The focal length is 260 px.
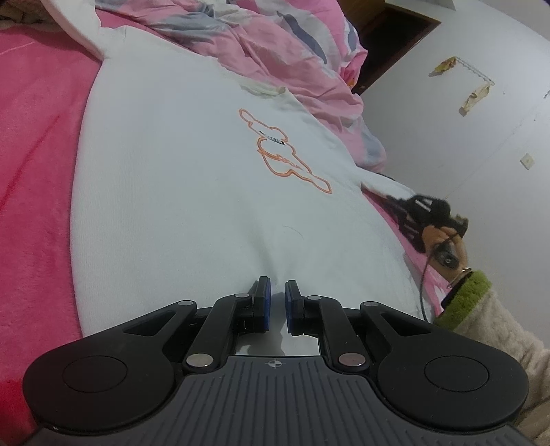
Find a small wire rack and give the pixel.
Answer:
(476, 70)

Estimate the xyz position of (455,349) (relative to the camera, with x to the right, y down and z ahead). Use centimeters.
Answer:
(5.3, 3.6, 5.6)

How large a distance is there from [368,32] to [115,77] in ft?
9.688

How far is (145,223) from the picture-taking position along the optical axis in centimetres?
11.9

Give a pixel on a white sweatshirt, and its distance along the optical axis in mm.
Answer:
[171, 171], 158 mm

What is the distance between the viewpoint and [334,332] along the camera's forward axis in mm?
75

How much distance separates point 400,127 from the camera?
5.469ft

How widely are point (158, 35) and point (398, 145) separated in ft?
5.647

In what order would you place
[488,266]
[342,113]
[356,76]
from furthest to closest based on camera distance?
[488,266] > [356,76] > [342,113]

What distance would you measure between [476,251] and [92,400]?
1686 millimetres

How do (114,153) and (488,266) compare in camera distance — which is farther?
(488,266)

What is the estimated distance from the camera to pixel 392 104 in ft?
5.718

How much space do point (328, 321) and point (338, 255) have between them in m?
0.166

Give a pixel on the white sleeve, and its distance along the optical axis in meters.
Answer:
(382, 183), 0.664 meters

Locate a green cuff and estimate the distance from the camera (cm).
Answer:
[474, 291], 32.1 cm

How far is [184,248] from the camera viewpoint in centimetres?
12.9

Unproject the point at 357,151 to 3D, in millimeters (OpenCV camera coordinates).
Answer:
(253, -232, 759)

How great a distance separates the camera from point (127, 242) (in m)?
0.105

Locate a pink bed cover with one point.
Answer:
[35,154]

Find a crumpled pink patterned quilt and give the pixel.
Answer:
(292, 51)

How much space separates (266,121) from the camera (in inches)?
16.43

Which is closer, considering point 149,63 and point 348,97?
point 149,63

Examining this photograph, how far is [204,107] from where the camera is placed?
0.270m
